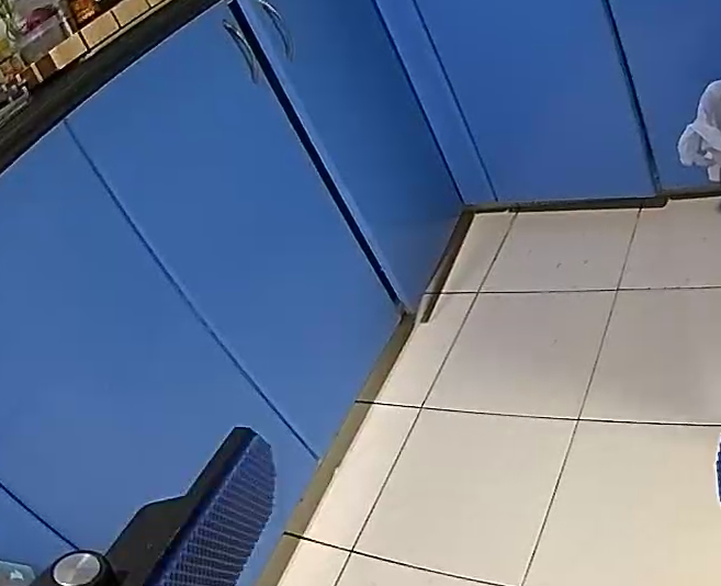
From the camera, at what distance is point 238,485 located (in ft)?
0.358

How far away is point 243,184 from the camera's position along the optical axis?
103.0 centimetres

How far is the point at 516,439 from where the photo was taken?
1052 millimetres

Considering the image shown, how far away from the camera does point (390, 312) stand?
1333 millimetres

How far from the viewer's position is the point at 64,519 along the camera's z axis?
2.523 ft

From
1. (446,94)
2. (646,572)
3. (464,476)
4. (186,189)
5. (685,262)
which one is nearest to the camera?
(646,572)

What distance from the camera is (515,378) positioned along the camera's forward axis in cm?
115.5

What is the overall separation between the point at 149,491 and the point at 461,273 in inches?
32.66

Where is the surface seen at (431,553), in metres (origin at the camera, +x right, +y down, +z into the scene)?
(0.095, 0.395, 0.966)

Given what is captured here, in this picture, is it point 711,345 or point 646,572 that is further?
point 711,345

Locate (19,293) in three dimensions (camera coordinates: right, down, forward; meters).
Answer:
(-0.415, 0.006, 0.740)

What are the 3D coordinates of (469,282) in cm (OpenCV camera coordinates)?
(22.9, -2.2, 141.5)

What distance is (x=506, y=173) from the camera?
56.79 inches

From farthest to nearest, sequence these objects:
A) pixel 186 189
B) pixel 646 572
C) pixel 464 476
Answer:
pixel 464 476, pixel 186 189, pixel 646 572

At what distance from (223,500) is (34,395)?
0.758 meters

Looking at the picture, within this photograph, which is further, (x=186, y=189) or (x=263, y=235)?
(x=263, y=235)

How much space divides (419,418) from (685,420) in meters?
0.466

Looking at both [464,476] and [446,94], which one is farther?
[446,94]

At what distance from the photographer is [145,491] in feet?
2.871

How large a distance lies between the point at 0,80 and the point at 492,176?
3.467 feet

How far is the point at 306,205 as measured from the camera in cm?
114.4

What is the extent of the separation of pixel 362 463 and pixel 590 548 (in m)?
0.450

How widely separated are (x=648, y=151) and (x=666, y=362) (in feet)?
1.482
